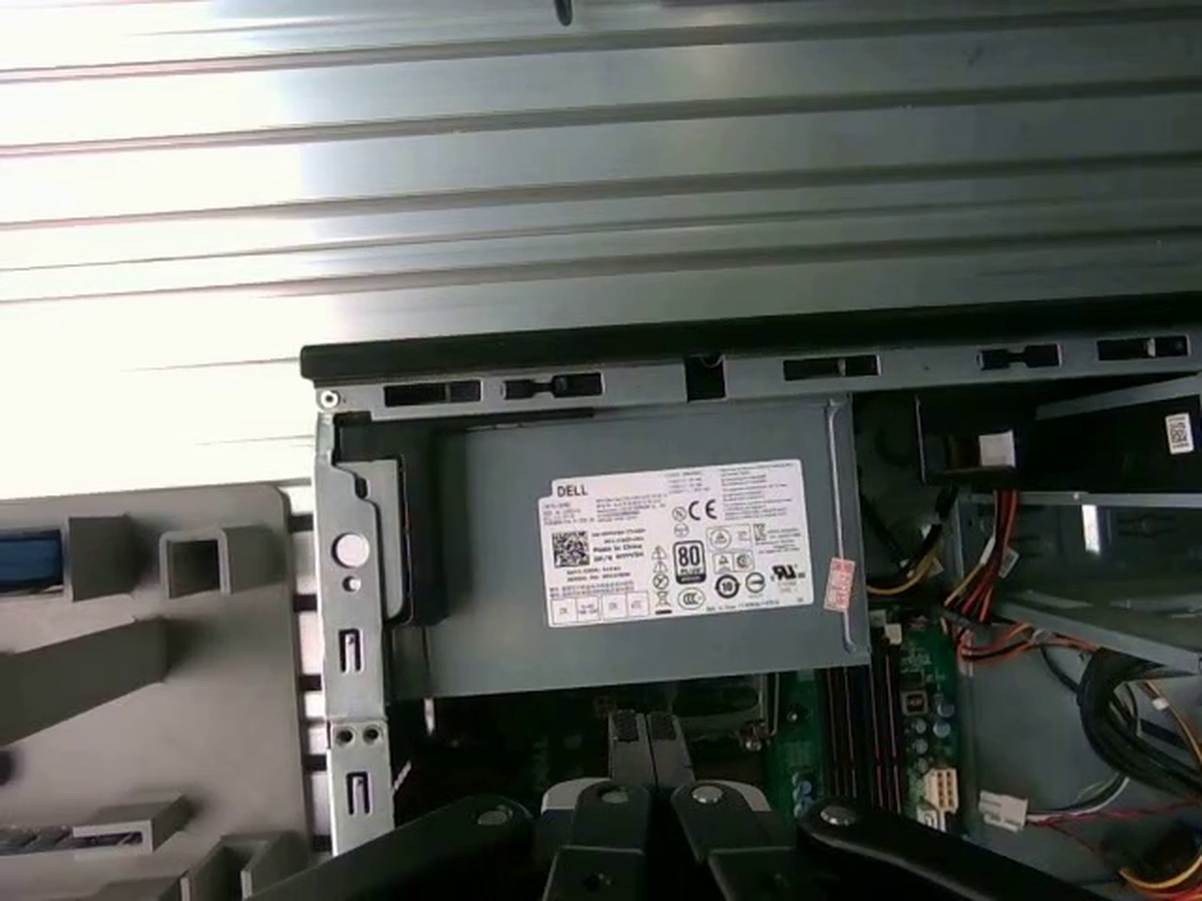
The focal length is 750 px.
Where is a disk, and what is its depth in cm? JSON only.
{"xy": [29, 556], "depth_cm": 31.0}
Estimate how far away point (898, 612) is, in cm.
34.4
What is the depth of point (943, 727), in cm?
34.7
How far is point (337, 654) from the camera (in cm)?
19.8
